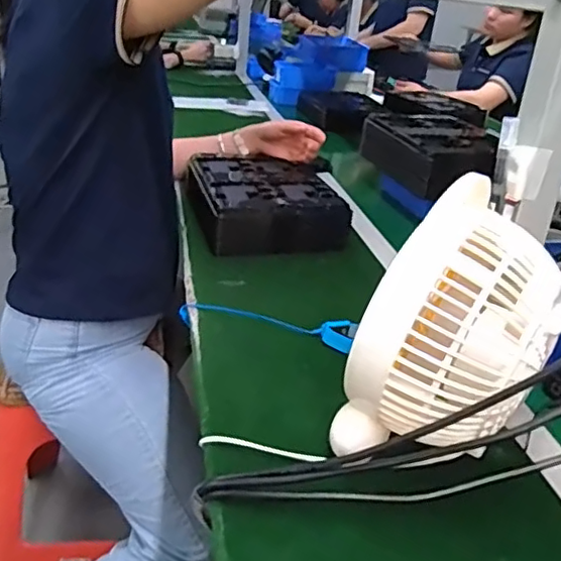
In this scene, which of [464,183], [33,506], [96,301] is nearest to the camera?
[464,183]

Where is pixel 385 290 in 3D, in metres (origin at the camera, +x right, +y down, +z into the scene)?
(0.082, 0.007, 0.469)

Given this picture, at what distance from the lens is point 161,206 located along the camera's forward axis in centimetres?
92.5

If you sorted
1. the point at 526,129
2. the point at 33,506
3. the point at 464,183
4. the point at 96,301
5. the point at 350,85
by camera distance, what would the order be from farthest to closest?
1. the point at 350,85
2. the point at 33,506
3. the point at 96,301
4. the point at 526,129
5. the point at 464,183

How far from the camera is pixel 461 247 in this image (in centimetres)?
47.1

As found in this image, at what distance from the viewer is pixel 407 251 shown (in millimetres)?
472

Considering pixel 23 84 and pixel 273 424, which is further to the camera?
pixel 23 84

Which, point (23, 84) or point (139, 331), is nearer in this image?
point (23, 84)

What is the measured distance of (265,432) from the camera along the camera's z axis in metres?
0.579

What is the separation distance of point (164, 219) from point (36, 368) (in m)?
0.305

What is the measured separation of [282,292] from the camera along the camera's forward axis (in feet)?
2.816

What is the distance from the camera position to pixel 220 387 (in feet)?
2.076

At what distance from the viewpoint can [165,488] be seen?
3.172 feet

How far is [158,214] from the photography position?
0.922m

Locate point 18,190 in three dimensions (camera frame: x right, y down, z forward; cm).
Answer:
(-38.1, -13.1, 85.6)

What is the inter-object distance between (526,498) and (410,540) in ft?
0.393

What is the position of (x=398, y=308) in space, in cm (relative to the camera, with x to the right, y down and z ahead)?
(9.0, 2.1, 46.2)

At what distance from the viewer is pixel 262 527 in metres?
0.482

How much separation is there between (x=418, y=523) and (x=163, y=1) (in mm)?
576

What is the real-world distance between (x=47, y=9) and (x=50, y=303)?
0.419 meters

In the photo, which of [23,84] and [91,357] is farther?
[91,357]

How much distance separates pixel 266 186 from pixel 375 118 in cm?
37.0

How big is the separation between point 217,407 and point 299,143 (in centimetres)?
64.2
